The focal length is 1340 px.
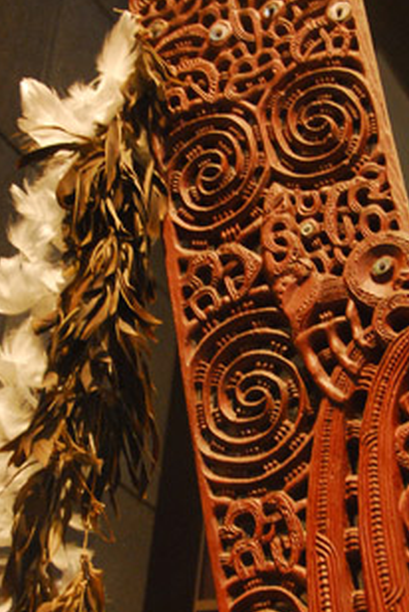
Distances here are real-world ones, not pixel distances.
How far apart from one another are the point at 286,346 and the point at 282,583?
17.1 inches

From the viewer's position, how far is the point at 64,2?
13.8 feet

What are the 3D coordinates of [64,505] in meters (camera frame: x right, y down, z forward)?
(-0.24, 0.34, 2.29)

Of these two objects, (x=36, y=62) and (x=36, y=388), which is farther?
(x=36, y=62)

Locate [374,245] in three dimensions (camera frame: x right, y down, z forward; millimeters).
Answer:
(285, -101, 2256)

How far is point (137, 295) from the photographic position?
252 cm

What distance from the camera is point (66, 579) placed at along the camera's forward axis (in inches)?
88.9

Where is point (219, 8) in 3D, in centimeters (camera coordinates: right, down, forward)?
(3, -58, 268)

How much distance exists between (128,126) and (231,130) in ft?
0.64

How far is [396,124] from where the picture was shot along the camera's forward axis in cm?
412

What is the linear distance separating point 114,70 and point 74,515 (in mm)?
877

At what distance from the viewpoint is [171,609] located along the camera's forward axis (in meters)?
3.96

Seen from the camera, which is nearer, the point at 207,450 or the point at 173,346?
the point at 207,450

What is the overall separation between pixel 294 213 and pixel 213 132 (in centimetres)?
28

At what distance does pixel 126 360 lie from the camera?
2425 millimetres

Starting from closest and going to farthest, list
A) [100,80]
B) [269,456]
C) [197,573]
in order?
[269,456], [100,80], [197,573]

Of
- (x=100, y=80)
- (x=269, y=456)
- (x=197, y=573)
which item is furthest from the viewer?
(x=197, y=573)

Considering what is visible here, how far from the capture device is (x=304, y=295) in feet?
7.47

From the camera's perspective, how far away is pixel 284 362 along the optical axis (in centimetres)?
227

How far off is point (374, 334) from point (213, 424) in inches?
12.6

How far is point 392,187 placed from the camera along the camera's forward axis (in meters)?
2.32

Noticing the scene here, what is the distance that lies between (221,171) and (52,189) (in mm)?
398

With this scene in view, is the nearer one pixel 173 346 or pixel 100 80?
pixel 100 80
